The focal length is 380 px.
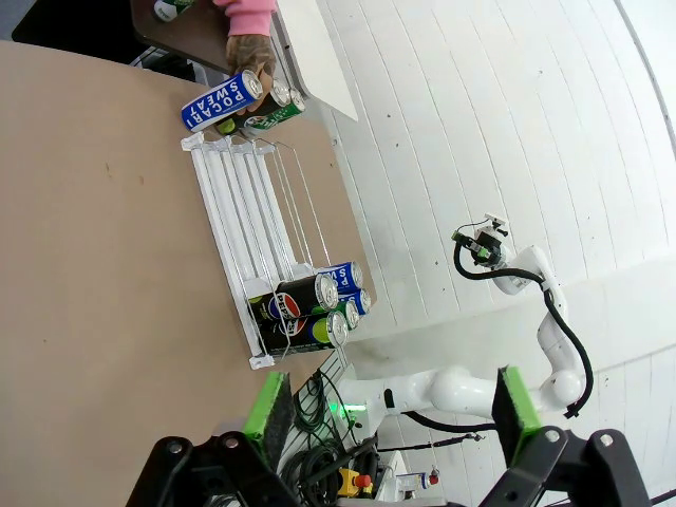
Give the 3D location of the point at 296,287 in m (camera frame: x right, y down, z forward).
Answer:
(-0.069, 0.024, 0.554)

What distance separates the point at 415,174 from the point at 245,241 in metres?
1.47

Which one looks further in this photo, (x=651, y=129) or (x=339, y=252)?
(x=651, y=129)

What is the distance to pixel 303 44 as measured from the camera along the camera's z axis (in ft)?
3.97

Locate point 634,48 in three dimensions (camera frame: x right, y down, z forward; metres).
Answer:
(1.616, -1.240, 1.403)

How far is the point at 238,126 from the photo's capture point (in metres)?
0.63

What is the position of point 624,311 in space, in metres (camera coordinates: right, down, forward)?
(1.516, 0.215, 1.663)

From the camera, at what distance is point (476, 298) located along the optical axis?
6.269 ft

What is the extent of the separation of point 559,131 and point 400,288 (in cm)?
120.5

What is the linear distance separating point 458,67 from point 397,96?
37.4 cm

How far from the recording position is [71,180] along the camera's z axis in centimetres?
35.2

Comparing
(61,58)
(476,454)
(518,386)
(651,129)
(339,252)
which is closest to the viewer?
(518,386)

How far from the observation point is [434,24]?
1766 millimetres

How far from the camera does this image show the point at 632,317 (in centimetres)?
164.9

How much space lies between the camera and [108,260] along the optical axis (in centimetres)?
38.7

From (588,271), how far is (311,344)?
5.816 ft

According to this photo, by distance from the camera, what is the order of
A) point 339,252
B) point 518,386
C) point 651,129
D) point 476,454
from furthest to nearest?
point 476,454 > point 651,129 > point 339,252 > point 518,386

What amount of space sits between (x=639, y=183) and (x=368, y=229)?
1536 millimetres

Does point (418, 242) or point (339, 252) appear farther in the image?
point (418, 242)

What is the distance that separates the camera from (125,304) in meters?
0.40

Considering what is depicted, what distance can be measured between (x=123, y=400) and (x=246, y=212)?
15.61 inches

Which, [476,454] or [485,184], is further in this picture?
[476,454]

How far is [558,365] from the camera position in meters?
0.88
